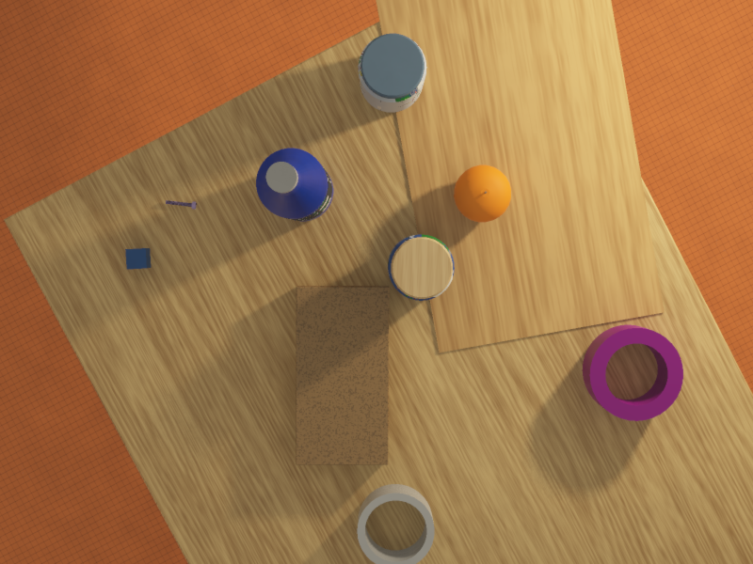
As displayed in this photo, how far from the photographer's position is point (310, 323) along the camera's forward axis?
1315mm

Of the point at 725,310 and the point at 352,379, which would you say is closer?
the point at 352,379

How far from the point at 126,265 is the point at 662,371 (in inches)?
26.60

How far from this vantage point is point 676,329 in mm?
1348

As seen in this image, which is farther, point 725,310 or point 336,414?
point 725,310

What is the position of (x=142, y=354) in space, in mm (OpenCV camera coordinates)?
(-295, 92, 1351)

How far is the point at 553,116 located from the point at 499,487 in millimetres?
473

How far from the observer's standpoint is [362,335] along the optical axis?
1315 millimetres

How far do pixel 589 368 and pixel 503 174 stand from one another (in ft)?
0.849

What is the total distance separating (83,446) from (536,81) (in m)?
1.211

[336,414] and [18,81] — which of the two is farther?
[18,81]

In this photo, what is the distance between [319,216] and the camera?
1344mm

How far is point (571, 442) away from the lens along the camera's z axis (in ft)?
4.443

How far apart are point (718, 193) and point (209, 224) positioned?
1.125 m

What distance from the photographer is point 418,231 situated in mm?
1342

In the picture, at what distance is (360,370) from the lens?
1.317 m

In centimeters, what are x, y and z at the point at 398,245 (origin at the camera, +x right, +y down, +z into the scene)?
(2.6, -4.3, 126.0)

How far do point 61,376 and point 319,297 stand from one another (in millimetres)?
945

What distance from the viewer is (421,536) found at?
135.7cm

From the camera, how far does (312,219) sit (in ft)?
4.386

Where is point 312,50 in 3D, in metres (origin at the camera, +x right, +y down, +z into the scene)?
(-0.121, -0.443, 2.046)
